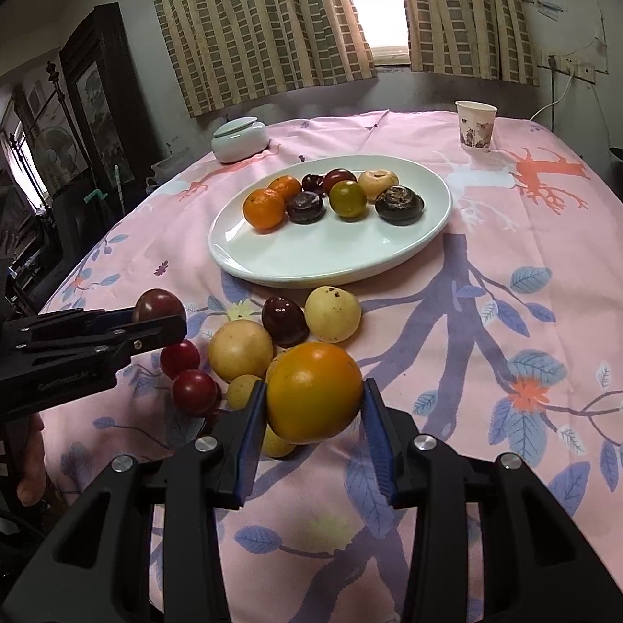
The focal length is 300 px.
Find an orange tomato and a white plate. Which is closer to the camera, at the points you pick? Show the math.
Orange tomato: pixel (316, 381), depth ≈ 10.4 cm
White plate: pixel (329, 251), depth ≈ 27.0 cm
Depths: 10.4 < 27.0
Closer to the camera: orange tomato
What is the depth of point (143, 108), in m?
1.180
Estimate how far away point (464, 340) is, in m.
0.179
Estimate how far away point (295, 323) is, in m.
0.205
